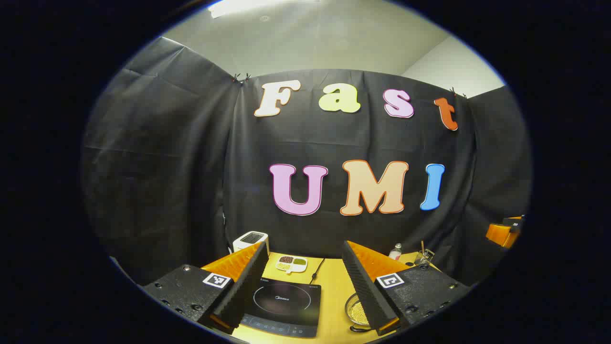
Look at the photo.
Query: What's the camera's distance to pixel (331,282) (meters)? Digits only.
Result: 0.522
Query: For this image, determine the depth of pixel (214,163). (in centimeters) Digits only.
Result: 83.3
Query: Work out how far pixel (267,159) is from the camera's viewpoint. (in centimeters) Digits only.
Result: 82.9
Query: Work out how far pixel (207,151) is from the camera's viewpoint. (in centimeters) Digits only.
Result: 76.0
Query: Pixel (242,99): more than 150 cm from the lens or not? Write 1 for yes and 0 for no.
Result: 0
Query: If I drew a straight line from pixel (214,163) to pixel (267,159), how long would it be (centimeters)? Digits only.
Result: 35.9
